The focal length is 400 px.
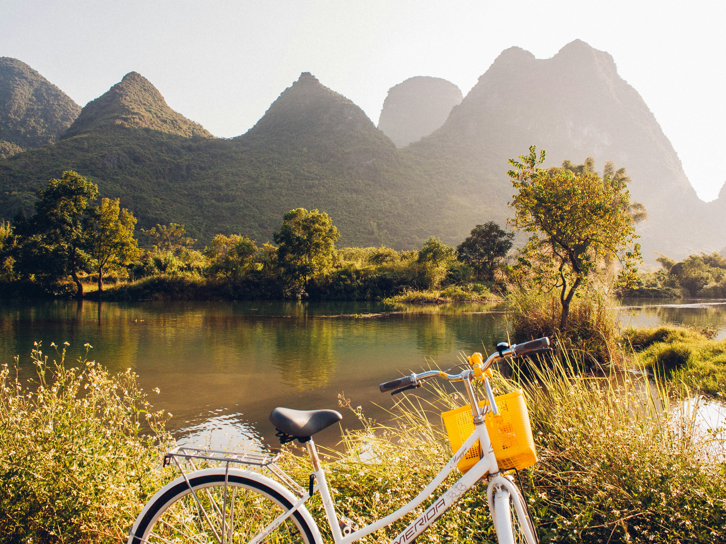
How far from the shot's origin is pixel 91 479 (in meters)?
2.37

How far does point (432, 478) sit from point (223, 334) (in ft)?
44.4

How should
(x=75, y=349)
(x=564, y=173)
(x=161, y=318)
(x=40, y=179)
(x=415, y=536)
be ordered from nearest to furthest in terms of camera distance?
(x=415, y=536) → (x=564, y=173) → (x=75, y=349) → (x=161, y=318) → (x=40, y=179)

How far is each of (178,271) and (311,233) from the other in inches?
492

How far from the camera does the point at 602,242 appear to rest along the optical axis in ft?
27.8

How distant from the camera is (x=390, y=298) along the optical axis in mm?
31317

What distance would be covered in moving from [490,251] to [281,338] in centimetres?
2887

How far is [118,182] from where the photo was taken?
63.5m

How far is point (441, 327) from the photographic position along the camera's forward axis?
16.8 metres

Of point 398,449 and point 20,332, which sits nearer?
point 398,449

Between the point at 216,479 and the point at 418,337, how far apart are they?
42.5 ft

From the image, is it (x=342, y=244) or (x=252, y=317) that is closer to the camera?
(x=252, y=317)

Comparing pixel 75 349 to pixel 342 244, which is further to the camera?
pixel 342 244

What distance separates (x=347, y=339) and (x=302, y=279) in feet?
68.8

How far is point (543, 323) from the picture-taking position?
9.05m

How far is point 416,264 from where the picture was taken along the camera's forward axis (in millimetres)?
34950

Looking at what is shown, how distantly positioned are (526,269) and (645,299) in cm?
2932

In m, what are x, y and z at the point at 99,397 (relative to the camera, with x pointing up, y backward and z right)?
(-0.88, -2.85, -1.85)

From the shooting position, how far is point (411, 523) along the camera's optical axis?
1.42 meters

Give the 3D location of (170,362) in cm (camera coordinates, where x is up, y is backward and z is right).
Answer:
(-230, -1026, -488)

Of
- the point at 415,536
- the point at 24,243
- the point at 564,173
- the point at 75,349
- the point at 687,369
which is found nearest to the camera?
the point at 415,536

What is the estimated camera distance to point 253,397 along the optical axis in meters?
7.56

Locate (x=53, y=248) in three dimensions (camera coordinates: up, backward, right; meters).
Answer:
(1.68, -29.73, -22.55)
